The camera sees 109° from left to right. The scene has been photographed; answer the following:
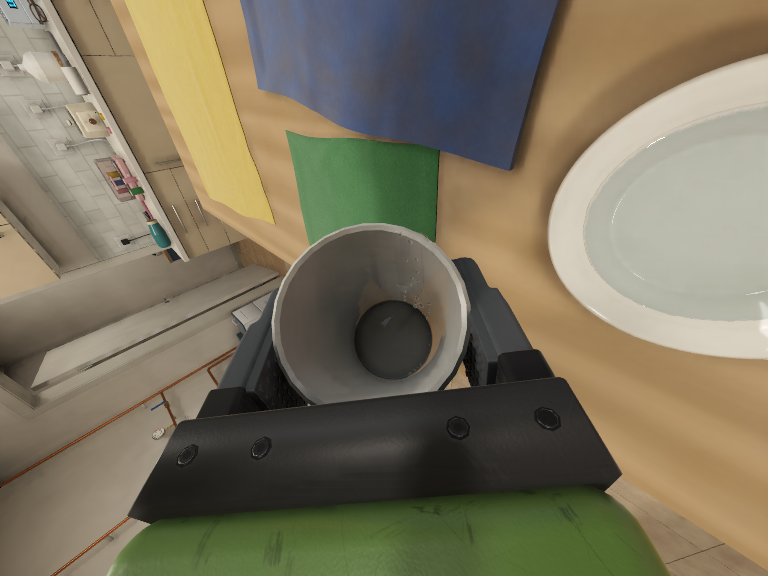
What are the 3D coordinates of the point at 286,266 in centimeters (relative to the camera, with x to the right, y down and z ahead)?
(-104.2, -23.0, 295.1)

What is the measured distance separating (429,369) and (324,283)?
2.49 inches

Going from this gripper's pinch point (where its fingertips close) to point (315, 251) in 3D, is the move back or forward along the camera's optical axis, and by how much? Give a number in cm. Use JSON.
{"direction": "back", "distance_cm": 2.6}

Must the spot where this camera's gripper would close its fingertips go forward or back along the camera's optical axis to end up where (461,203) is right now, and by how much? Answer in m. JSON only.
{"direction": "forward", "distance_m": 0.062}

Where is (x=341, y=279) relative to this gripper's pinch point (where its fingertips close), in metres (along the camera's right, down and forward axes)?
(-0.018, -0.012, 0.003)

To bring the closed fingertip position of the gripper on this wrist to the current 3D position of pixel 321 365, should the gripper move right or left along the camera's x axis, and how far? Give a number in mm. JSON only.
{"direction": "left", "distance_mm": 24}

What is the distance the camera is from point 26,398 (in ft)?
6.294

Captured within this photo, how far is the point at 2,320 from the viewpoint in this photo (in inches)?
105.70

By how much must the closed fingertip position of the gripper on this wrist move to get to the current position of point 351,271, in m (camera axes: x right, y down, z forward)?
(-0.013, -0.015, 0.003)

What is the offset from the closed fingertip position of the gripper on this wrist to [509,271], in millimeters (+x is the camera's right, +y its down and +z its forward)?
(90, -19, 61)

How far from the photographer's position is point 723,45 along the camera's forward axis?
96 mm

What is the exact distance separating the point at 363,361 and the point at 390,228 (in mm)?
107

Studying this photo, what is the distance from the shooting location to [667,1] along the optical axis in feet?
0.326

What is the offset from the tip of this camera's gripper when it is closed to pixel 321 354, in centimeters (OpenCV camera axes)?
(-2.6, 2.3, -0.5)

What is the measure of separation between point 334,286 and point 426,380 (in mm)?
61

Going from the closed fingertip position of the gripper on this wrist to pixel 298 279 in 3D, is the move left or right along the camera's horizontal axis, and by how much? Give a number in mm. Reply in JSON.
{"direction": "left", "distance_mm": 30}

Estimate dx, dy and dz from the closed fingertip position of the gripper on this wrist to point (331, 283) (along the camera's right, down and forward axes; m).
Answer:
(-0.022, -0.010, -0.001)

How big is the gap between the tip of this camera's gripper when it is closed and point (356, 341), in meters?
0.064

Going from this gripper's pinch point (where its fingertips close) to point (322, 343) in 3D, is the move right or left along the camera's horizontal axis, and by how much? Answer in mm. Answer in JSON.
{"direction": "left", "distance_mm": 27}

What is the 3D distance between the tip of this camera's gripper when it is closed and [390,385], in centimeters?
5.0
